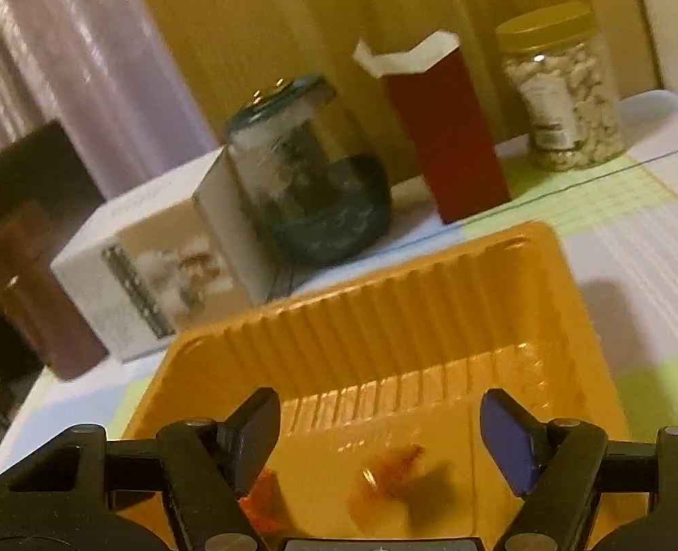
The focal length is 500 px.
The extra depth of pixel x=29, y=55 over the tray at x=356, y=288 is 94.9 centimetres.
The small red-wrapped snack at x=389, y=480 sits 24.7 centimetres from the camera.
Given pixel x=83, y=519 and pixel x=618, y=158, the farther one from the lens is pixel x=618, y=158.
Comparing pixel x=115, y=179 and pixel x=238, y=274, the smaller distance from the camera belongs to pixel x=238, y=274.
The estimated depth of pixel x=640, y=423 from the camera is 21.1 centimetres.
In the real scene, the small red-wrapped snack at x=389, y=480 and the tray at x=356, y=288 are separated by 11.5 centimetres, point to point.
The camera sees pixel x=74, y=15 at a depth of 120.9 centimetres.
